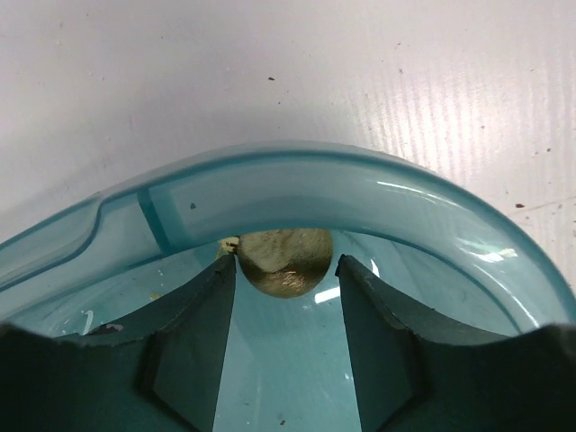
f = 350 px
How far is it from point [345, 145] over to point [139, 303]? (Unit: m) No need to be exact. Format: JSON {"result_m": 0.13}
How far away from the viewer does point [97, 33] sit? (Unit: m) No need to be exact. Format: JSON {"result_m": 0.14}
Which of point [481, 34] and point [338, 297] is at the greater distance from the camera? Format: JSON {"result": "point [338, 297]"}
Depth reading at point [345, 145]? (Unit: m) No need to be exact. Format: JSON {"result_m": 0.15}
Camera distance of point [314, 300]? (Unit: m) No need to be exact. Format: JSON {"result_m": 0.17}
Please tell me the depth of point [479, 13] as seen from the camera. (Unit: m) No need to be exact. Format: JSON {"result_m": 0.14}
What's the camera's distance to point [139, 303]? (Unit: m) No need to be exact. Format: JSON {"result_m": 0.18}
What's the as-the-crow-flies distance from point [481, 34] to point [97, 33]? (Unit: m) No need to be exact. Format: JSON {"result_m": 0.15}
